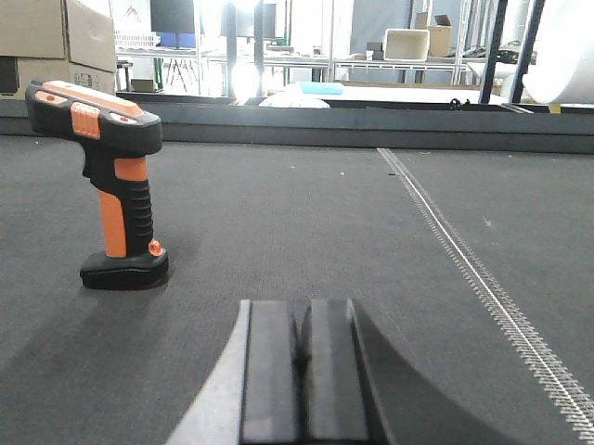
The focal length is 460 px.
- Camera-to-spot at column 591, row 402 range, in m? Round it. Reply in plain English.
- Depth: 0.31 m.
- Based on this photo, what's the distance between the spot at column 477, row 146 and the scanner gun at column 119, row 185, in m? Round it. Reply in plain English.
- It's about 0.82 m.
- For this image, is the camera closer to the spot at column 305, row 260 or not, when compared with the scanner gun at column 119, row 185?
- nope
